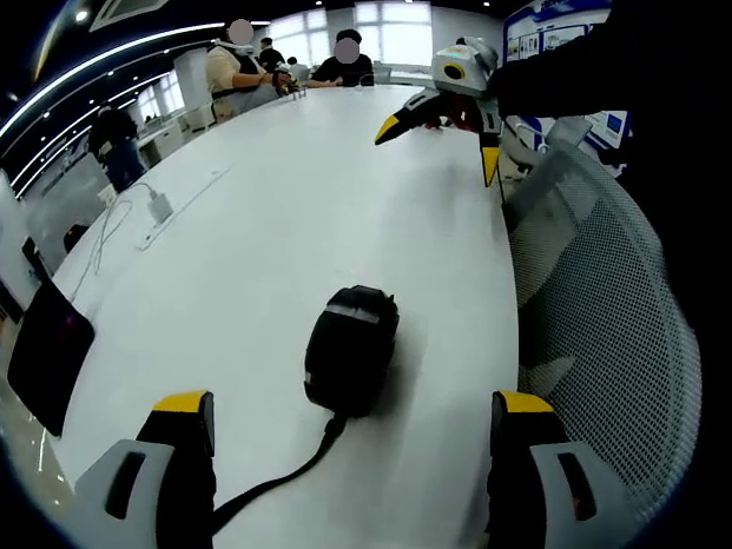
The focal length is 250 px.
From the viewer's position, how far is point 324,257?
0.290 metres

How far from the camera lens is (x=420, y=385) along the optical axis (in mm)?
193

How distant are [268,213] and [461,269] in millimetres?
287

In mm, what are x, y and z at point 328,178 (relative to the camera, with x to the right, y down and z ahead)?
(-67, -172, 420)

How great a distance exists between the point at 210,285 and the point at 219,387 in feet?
0.441

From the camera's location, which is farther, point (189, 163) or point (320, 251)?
point (189, 163)

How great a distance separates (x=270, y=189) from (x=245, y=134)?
1.725ft

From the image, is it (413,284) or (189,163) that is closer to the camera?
(413,284)

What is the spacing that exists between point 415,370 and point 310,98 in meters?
1.467

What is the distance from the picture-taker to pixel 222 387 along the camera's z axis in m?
0.188

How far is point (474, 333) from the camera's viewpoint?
8.71 inches

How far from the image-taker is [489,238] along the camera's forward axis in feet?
1.008

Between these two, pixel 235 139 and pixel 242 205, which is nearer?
pixel 242 205

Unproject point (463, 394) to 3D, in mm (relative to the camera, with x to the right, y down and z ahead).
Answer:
(85, 102, 185)

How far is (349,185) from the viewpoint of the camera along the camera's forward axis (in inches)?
15.74

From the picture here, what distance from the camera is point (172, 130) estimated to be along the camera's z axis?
2.199 meters

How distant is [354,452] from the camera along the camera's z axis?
0.512 feet

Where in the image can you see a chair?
(614, 310)
